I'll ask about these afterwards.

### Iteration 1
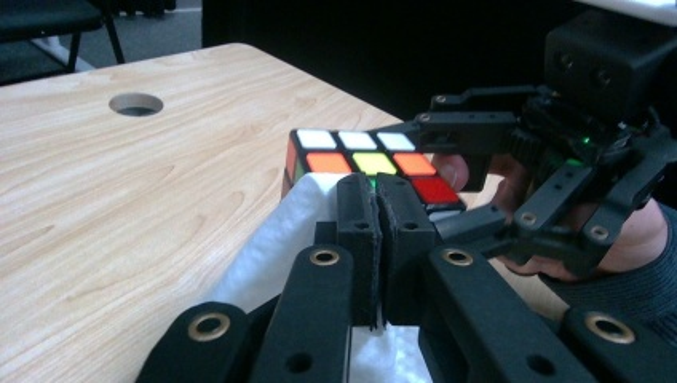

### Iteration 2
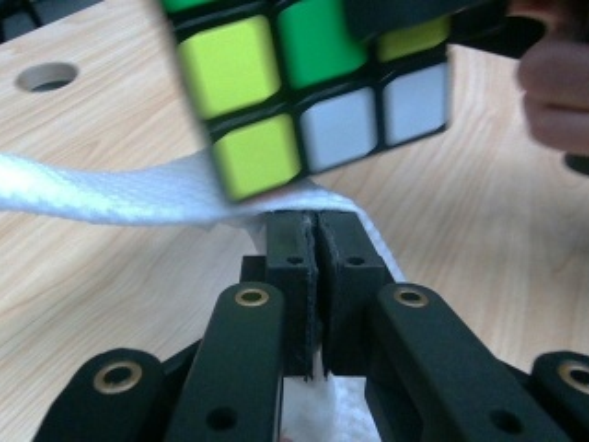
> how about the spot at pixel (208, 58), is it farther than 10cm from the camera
no
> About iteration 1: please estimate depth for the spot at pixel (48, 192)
around 25.1cm
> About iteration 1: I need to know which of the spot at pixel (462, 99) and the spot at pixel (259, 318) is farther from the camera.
the spot at pixel (462, 99)
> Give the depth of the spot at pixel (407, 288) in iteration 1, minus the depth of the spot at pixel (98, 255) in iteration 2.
-12.6cm
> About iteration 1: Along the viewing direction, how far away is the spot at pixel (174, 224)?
around 25.8cm
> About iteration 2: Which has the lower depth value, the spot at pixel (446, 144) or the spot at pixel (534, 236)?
the spot at pixel (534, 236)
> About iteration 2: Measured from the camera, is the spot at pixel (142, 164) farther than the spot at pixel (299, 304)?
yes
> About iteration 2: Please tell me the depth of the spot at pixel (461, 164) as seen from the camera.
around 27.1cm
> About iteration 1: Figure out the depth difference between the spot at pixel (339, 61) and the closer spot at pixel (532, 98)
around 74.7cm
